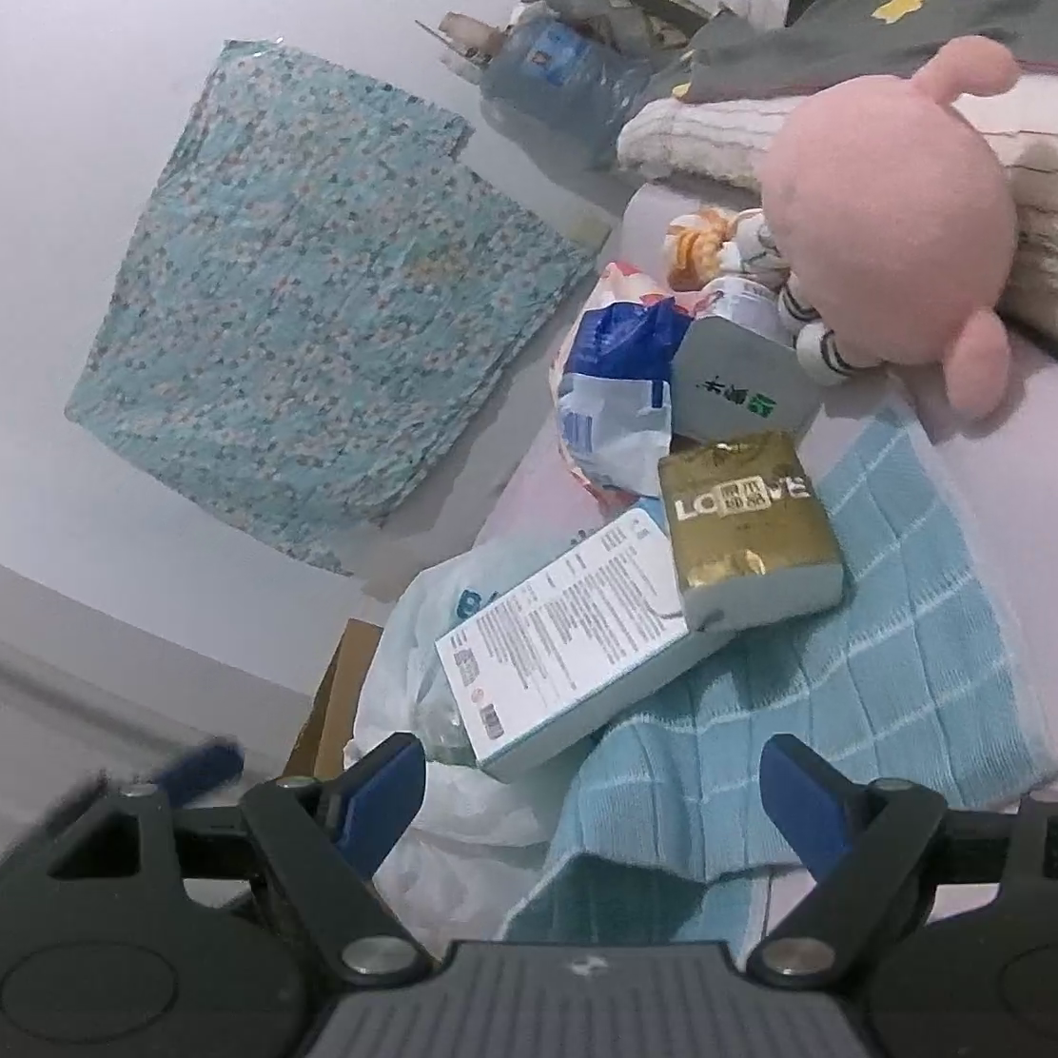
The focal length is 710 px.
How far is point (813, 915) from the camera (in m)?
0.062
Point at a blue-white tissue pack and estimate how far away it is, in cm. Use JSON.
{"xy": [617, 401], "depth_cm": 28.3}
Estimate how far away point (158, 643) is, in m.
1.548
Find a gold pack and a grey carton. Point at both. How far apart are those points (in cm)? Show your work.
Gold pack: pixel (751, 524), depth ~ 23.4 cm
Grey carton: pixel (740, 380), depth ~ 27.3 cm
Difference across the image ~ 6.2 cm
Depth difference = 27.3 - 23.4 = 3.9 cm
Distance = sqrt(difference across the image**2 + depth difference**2) = sqrt(6.2**2 + 3.9**2) = 7.3 cm
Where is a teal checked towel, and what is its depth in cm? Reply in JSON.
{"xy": [864, 609], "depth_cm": 20.9}
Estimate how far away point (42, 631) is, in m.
1.452
